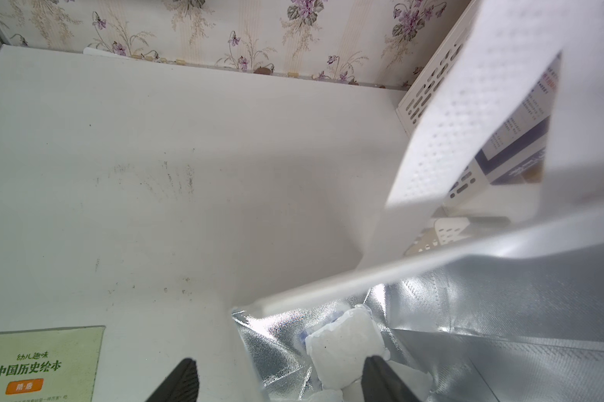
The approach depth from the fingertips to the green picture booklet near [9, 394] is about 9cm.
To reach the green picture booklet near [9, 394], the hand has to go left.
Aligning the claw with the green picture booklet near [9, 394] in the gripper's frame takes 27cm to the left and 17cm down.
